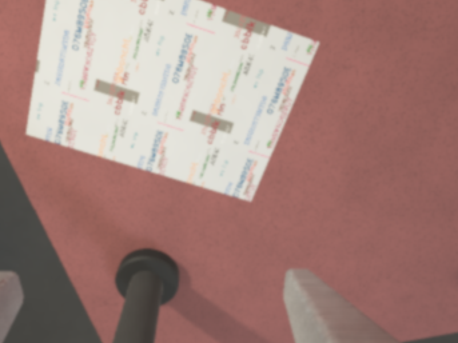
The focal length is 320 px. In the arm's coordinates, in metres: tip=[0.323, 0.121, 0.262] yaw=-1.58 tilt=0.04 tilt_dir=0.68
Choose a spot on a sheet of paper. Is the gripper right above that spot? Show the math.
Sheet of paper: at (162, 78)
Going straight down, the gripper lands at: (190, 96)
Error right in the picture ≈ -0.032 m
Error up in the picture ≈ 0.022 m
Picture right, in the arm's axes = (cos(yaw), sin(yaw)) = (cos(-1.58), sin(-1.58)) = (-0.009, -1.000)
Picture up, in the arm's axes = (-sin(yaw), cos(yaw)) = (1.000, -0.009)
Move = error right × picture right + error up × picture up = -0.032 × (-0.009, -1.000) + 0.022 × (1.000, -0.009) = (0.022, 0.032) m
Target = tip + move = (0.323, 0.121) + (0.022, 0.032) = (0.345, 0.153) m
Distance to move = √(0.022² + 0.032²) = 0.039 m
Lined up (within 0.02 m)? 0.039 ≥ 0.02, so no
